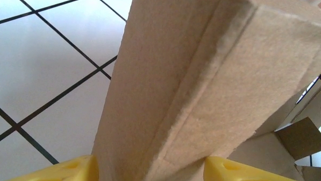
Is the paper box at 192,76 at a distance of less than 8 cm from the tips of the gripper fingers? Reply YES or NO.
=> YES.
